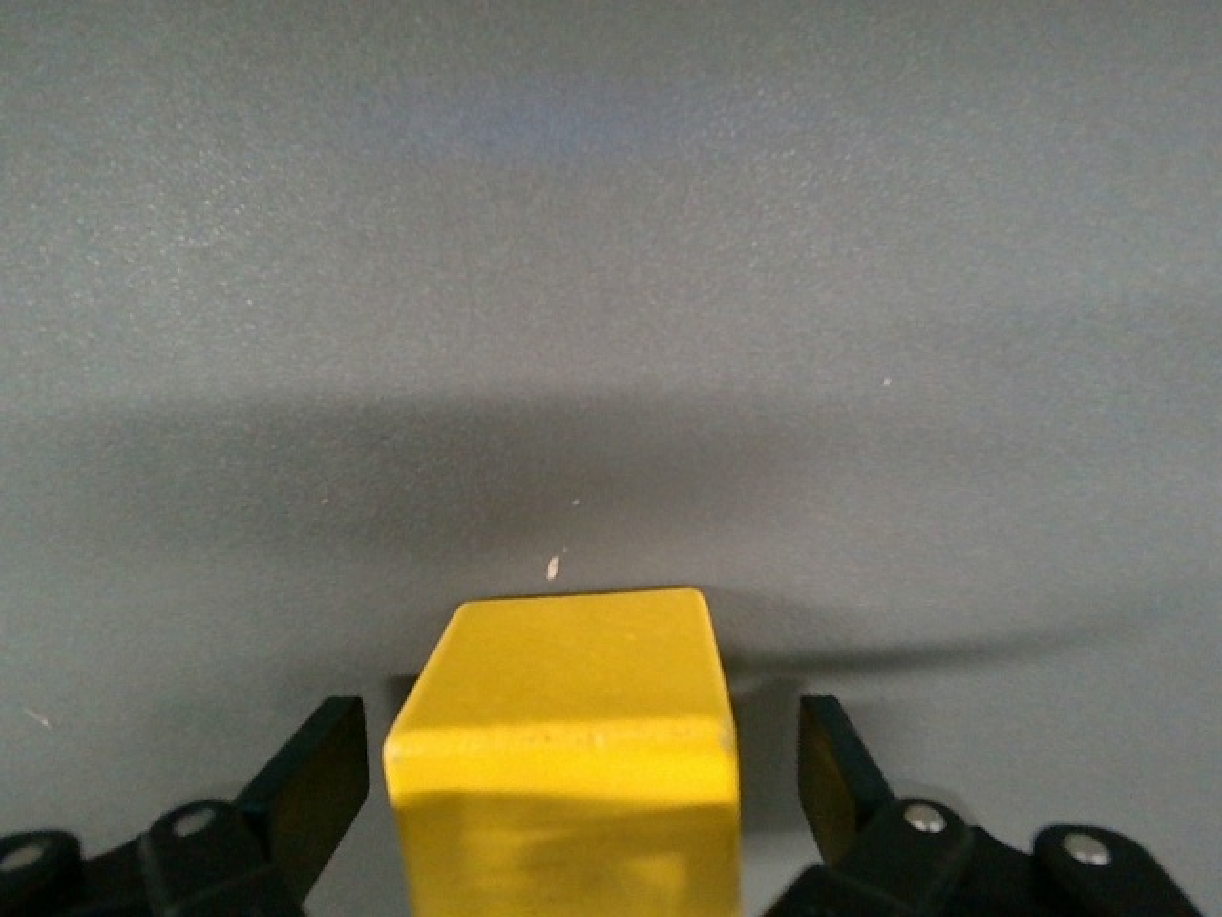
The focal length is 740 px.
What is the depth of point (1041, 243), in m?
0.134
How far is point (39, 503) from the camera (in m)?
0.145
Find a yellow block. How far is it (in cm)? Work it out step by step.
Position in the image: (562, 763)
Edge pixels: (384, 752), (734, 752)
Apparent size = 734 - 384 = 350 px
Actual size ≈ 4.7 cm
Depth = focal length × actual size / apparent size = 740 × 4.7 / 350 = 9.9 cm
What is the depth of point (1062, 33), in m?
0.127
